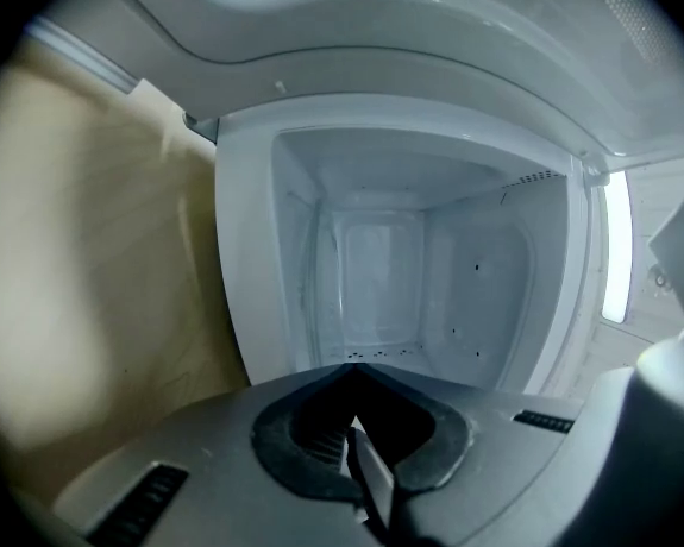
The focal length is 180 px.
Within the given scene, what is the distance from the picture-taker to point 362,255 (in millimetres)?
359

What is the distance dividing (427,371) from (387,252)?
255 mm

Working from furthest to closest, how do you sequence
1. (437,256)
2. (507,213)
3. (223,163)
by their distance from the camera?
1. (437,256)
2. (507,213)
3. (223,163)

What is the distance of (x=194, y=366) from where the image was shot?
0.08 metres

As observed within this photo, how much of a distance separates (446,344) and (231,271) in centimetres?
32.6

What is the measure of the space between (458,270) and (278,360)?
0.27 meters

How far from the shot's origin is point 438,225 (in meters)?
0.30

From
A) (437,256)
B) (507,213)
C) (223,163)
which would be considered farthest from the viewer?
(437,256)

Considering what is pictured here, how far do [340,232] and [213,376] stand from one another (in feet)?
0.98

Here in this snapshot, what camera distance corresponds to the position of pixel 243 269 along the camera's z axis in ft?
0.26

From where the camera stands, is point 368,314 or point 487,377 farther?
point 368,314

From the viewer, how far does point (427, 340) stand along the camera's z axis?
343 millimetres

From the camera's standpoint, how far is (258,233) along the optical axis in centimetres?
7.6

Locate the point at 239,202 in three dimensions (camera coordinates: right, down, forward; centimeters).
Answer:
(-4.6, -3.1, 7.2)

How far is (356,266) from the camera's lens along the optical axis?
36.4 cm

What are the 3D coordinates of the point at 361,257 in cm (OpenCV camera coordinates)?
(3.8, -3.3, 36.1)

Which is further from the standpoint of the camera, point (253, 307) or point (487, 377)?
point (487, 377)

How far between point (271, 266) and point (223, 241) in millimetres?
26

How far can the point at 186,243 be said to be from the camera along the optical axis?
0.08 meters

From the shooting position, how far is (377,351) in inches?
14.53

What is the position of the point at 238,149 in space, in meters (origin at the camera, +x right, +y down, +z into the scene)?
(-0.048, -0.057, 0.067)

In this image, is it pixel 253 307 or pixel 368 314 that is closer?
pixel 253 307

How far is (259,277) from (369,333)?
342mm
